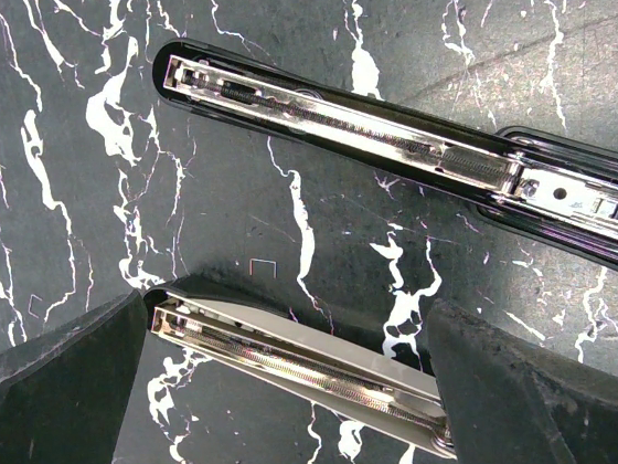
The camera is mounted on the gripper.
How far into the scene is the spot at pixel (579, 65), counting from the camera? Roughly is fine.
17 centimetres

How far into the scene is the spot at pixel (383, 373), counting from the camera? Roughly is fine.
19 centimetres

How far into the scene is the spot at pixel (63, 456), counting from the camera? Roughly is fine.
9 centimetres

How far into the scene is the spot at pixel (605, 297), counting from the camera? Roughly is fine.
18 centimetres

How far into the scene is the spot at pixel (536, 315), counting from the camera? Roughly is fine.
19 centimetres

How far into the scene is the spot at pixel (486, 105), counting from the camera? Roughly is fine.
18 centimetres

